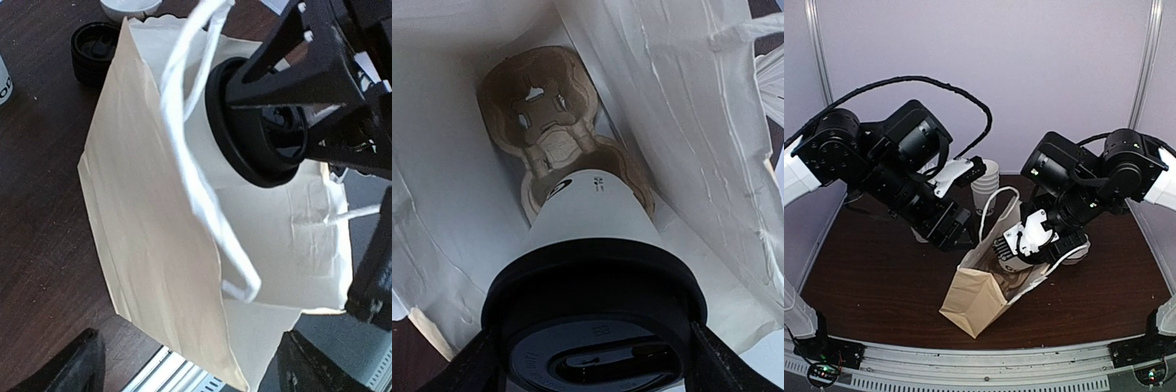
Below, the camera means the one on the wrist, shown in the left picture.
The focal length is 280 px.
the black lid @ <264, 135> left or right of hand ... Right
the spare lid @ <94, 51> range from camera ... 34.2cm
wrist cam up-down from the gripper's centerline to the black lid @ <264, 135> ... Up: 6.3cm
lateral correction for the spare lid @ <94, 51> ... Left
forward distance from the gripper tips along the approach axis to the black lid @ <264, 135> ... 7.8cm
